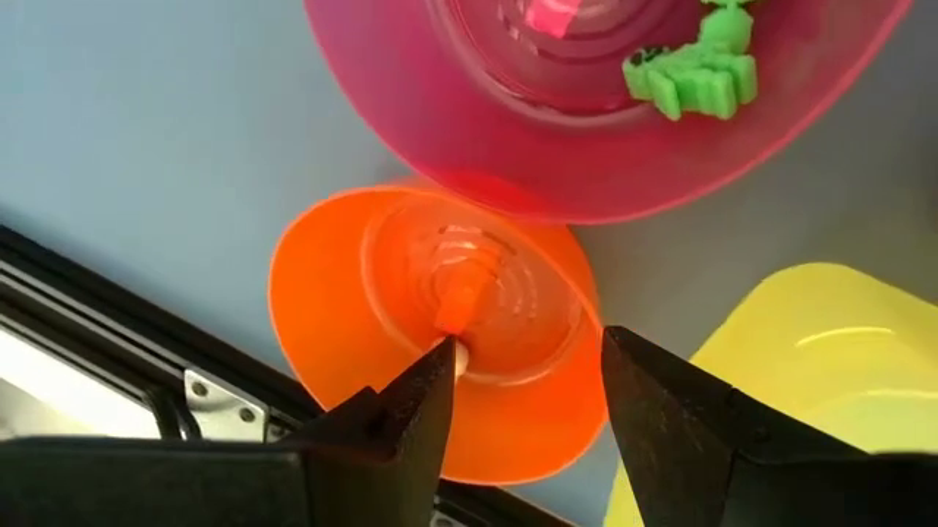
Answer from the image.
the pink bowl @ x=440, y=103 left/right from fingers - 20 mm to the left
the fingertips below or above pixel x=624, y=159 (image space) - below
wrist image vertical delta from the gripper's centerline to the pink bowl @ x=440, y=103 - 54 mm up
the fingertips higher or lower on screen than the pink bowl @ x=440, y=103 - lower
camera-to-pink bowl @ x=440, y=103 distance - 138 mm
